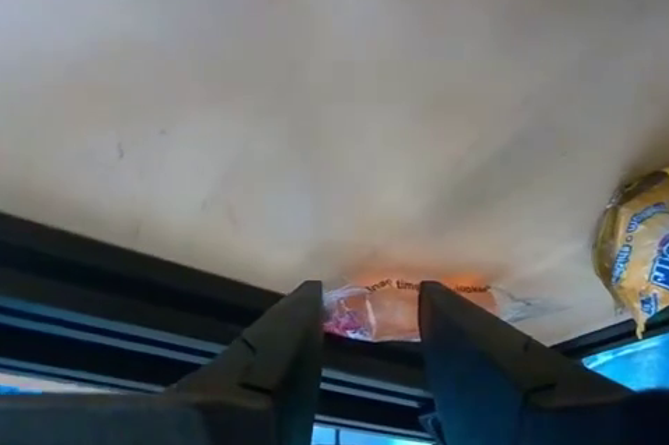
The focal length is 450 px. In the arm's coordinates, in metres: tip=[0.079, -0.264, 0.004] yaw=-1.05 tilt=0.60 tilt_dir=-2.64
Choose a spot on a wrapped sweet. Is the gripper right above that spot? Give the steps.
Wrapped sweet: pixel (375, 310)
Going straight down, the gripper lands at: (374, 247)
Error right in the picture ≈ -0.001 m
Error up in the picture ≈ -0.009 m
Picture right, in the arm's axes = (cos(yaw), sin(yaw)) = (cos(-1.05), sin(-1.05)) = (0.498, -0.867)
Picture up, in the arm's axes = (-sin(yaw), cos(yaw)) = (0.867, 0.498)
Move = error right × picture right + error up × picture up = -0.001 × (0.498, -0.867) + (-0.009) × (0.867, 0.498) = (-0.008, -0.004) m
New position = tip + move = (0.079, -0.264) + (-0.008, -0.004) = (0.071, -0.268) m
Length of the move = √((-0.008)² + (-0.004)²) = 0.009 m
Lined up (within 0.02 m)? 0.009 < 0.02, so yes
